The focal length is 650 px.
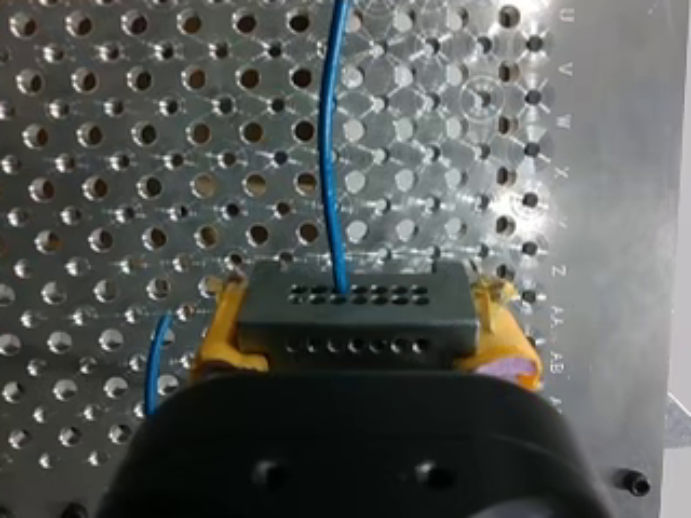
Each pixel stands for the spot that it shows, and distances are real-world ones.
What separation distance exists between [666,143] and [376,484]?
10.04 inches

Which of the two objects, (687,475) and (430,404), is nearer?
(430,404)

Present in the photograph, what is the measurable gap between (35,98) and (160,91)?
0.049 metres

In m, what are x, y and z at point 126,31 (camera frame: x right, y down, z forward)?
(-0.085, -0.089, 0.259)

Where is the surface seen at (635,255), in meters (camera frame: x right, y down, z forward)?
(0.127, -0.001, 0.283)

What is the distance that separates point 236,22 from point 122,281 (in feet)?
0.379

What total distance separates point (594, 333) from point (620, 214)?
0.053m

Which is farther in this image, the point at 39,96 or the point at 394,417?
the point at 39,96

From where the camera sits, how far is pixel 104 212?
0.271 meters

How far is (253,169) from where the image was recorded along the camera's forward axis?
0.888 ft

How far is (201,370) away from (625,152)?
0.226 m

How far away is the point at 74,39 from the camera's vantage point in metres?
0.260

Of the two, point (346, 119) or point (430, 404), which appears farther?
point (346, 119)

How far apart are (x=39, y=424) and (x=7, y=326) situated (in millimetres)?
45

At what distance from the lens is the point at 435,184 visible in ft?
0.900

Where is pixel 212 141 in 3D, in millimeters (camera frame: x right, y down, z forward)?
(-54, -48, 268)

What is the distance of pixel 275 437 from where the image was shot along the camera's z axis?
0.078 metres

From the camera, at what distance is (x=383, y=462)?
0.074 metres

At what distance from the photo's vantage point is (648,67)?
0.890ft

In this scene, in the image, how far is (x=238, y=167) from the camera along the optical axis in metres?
0.270

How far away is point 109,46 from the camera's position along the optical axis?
0.261m
